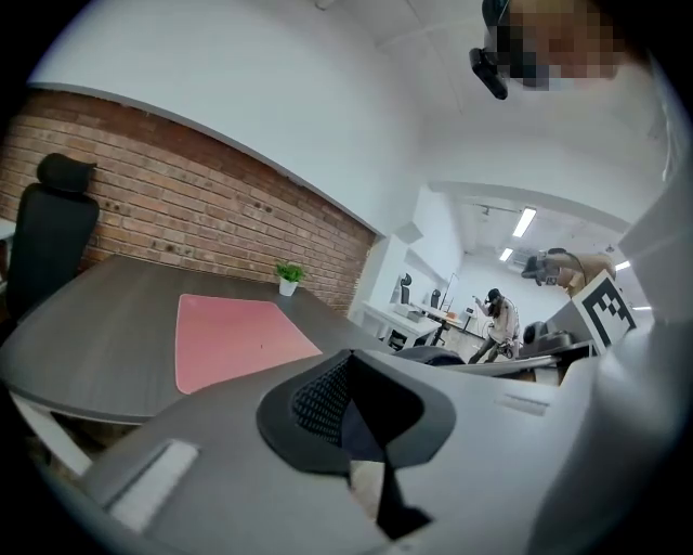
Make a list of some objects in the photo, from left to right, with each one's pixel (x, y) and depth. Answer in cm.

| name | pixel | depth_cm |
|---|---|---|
| pink desk mat | [218, 339] | 35.2 |
| potted green plant | [290, 274] | 91.6 |
| black office chair | [396, 340] | 234.0 |
| white desk | [410, 330] | 114.8 |

